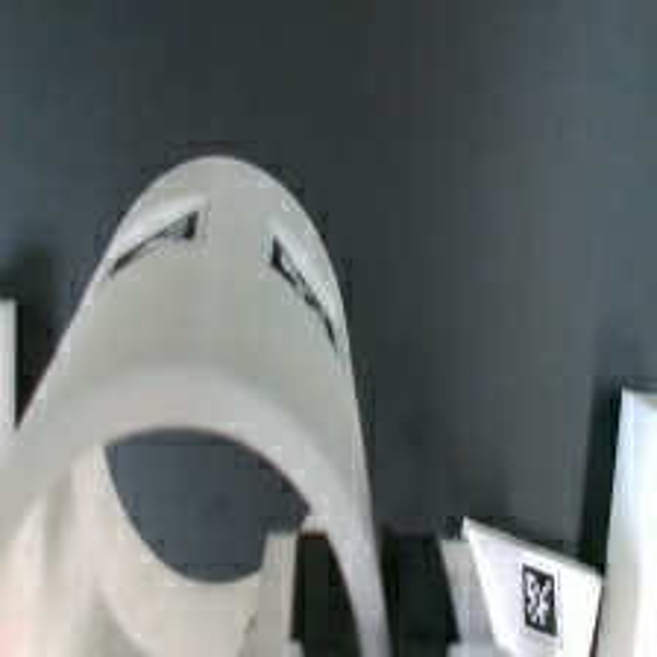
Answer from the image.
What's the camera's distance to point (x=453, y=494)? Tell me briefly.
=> The camera is 27.9 centimeters from point (x=453, y=494).
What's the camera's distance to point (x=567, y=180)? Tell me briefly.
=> The camera is 26.9 centimeters from point (x=567, y=180).
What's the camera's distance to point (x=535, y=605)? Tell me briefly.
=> The camera is 27.1 centimeters from point (x=535, y=605).
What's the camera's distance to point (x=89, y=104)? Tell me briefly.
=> The camera is 24.6 centimeters from point (x=89, y=104).
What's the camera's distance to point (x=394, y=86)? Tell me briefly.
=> The camera is 25.7 centimeters from point (x=394, y=86).
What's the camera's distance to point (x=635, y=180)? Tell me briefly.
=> The camera is 27.2 centimeters from point (x=635, y=180).
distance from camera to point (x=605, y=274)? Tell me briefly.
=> Its depth is about 27.5 centimeters.
